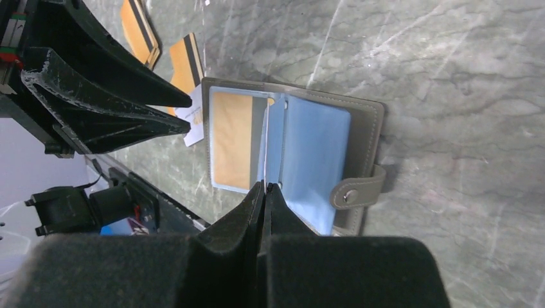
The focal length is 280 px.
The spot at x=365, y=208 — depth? 20.2 centimetres
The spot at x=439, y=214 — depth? 16.8 centimetres
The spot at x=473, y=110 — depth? 14.5 centimetres
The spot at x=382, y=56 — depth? 16.9 centimetres
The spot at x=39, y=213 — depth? 39.5 centimetres
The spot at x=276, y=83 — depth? 22.9 centimetres
